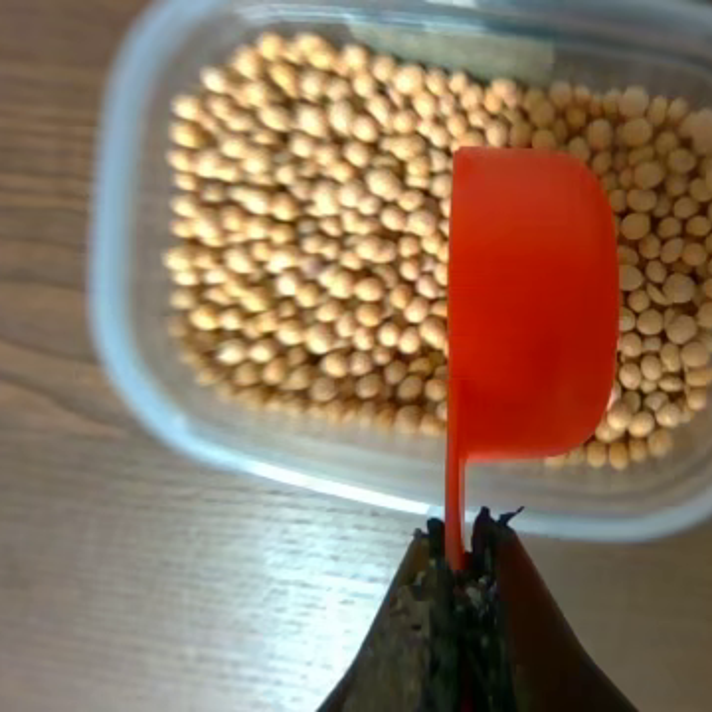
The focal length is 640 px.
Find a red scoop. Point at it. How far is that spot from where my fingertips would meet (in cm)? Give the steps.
Where the fingertips would meet: at (445, 588), depth: about 9.5 cm
Red scoop: at (534, 275), depth: about 9.9 cm
Forward = object depth - fingertip depth = 9.9 - 9.5 = 0.4 cm
Right of the fingertips: about 1.4 cm
Down from the fingertips: about -4.7 cm
Distance = sqrt(forward^2 + right^2 + down^2) = sqrt(0.4^2 + 1.4^2 + (-4.7)^2) = 4.9 cm
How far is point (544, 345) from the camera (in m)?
0.10
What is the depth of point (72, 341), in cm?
23.0
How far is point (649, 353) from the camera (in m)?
0.16
